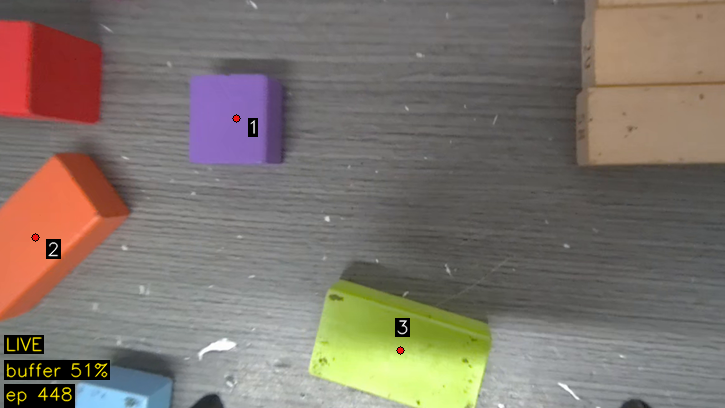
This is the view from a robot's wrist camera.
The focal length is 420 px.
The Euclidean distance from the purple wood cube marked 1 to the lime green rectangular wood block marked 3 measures 0.10m.
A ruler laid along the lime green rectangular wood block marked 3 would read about 0.06m.
